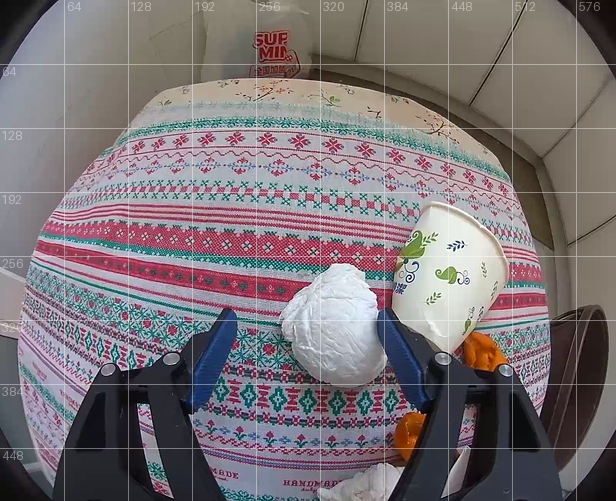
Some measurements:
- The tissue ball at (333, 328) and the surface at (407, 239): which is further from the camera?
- The surface at (407, 239) is the more distant one.
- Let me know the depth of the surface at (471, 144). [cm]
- 21.4 centimetres, roughly.
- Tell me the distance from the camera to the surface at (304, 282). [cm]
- I'd say 14.8 centimetres.
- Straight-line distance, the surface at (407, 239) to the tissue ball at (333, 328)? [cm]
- About 9.1 centimetres.
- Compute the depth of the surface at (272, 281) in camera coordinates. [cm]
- I'd estimate 14.6 centimetres.
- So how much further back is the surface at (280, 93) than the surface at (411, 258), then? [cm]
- Around 7.8 centimetres, I think.
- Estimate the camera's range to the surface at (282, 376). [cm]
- Roughly 12.8 centimetres from the viewpoint.
